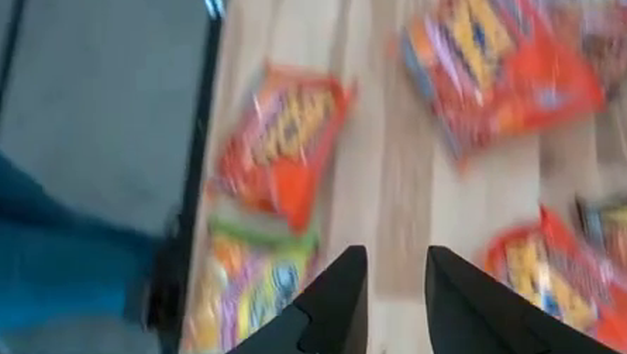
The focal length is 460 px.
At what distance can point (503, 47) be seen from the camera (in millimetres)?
341

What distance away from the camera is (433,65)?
1.214ft

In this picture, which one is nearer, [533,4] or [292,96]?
[533,4]

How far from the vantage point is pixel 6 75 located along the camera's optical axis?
1.85m

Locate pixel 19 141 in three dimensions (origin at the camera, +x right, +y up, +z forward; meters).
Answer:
(-1.061, 0.126, 1.739)

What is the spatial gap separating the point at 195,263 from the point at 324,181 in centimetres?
15.3

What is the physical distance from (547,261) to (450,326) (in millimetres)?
254

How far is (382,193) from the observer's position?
40.6 cm

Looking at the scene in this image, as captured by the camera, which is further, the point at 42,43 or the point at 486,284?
the point at 42,43

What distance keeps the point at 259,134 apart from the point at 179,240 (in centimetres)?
14.1

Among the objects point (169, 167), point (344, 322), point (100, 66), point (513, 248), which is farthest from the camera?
point (100, 66)

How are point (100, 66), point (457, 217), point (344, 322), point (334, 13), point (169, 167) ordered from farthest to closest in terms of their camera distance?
point (100, 66), point (169, 167), point (334, 13), point (457, 217), point (344, 322)

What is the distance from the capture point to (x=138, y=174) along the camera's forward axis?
1.51m

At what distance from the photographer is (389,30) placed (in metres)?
0.44

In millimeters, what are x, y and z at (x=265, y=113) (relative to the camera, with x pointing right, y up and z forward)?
(-42, 57, 418)

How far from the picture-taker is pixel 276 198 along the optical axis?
389 millimetres

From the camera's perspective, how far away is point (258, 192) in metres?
0.40

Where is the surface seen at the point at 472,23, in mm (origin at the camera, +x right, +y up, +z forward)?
(127, 123, 355)

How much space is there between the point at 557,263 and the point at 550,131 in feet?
0.40

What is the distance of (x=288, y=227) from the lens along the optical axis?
0.40 metres

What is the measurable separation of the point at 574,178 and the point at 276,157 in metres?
0.25

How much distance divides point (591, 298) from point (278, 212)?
24.5 cm

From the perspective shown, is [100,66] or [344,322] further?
[100,66]
